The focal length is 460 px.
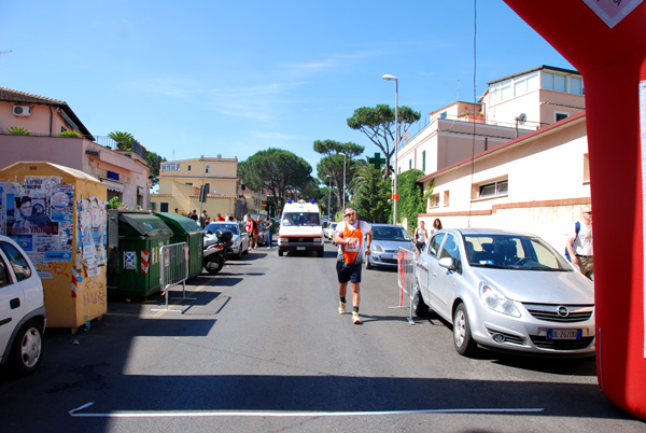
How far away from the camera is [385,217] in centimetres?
3869

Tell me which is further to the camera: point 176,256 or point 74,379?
point 176,256

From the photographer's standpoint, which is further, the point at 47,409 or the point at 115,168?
the point at 115,168

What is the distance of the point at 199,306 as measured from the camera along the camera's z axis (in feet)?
28.7

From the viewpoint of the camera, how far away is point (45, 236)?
21.1ft

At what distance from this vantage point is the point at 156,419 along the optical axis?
12.6ft

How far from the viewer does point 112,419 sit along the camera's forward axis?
3.86 meters

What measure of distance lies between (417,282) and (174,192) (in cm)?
4036

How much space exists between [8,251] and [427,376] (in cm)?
475

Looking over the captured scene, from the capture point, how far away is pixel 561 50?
182 inches

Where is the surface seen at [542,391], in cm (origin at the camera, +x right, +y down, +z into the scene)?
(223, 178, 466)

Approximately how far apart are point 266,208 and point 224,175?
69.6ft

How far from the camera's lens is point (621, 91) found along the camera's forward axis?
13.7 ft

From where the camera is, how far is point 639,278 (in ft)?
12.9

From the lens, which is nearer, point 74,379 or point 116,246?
point 74,379

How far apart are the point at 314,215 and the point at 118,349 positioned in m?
15.4

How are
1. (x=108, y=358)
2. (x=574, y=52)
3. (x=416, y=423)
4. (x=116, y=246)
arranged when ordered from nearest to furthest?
(x=416, y=423), (x=574, y=52), (x=108, y=358), (x=116, y=246)

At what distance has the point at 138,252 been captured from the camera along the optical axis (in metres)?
8.66

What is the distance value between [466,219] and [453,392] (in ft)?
50.9

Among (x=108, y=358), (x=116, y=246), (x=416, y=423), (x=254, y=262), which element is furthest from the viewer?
(x=254, y=262)

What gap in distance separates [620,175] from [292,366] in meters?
3.86

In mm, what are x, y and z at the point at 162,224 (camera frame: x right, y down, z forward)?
(-3580, 180, 10188)

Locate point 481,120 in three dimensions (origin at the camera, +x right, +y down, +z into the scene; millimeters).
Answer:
(11127, -6751, 32094)
